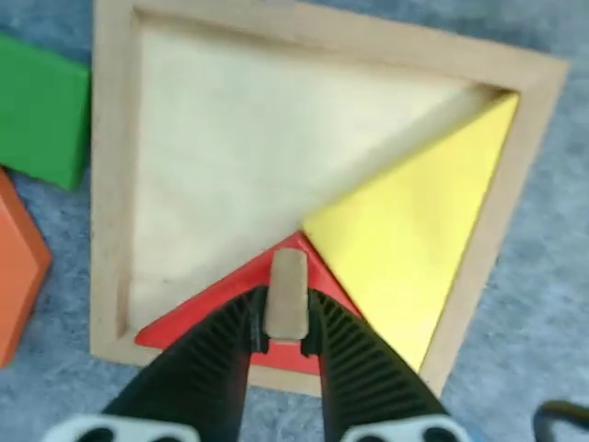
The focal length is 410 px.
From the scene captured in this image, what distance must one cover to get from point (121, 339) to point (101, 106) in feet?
0.245

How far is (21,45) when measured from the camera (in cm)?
10.8

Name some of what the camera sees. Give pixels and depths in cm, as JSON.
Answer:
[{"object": "square wooden tray", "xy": [111, 184], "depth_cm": 12.1}, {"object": "yellow triangle", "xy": [414, 259], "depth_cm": 12.5}, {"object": "red triangle", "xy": [198, 308], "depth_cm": 13.6}]

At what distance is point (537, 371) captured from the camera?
148 mm

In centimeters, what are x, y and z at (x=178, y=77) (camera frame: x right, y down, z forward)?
(-3.5, -4.0, 11.6)

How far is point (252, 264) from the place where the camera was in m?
0.131

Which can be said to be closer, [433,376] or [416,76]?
[416,76]

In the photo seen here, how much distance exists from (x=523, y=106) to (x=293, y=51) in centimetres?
6.3

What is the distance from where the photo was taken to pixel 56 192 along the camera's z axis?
130 mm

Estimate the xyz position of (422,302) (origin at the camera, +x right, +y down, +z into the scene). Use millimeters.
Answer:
(37, 25, 130)

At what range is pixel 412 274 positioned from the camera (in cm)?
12.7

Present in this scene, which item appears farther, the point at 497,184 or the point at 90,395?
the point at 90,395

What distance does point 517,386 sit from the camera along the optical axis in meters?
0.151

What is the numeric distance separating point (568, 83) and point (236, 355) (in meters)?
0.114

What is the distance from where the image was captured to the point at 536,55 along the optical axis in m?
0.106

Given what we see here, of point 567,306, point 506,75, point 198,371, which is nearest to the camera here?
point 198,371

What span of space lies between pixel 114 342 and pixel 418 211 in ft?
0.349

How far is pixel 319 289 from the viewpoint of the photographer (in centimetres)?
12.9
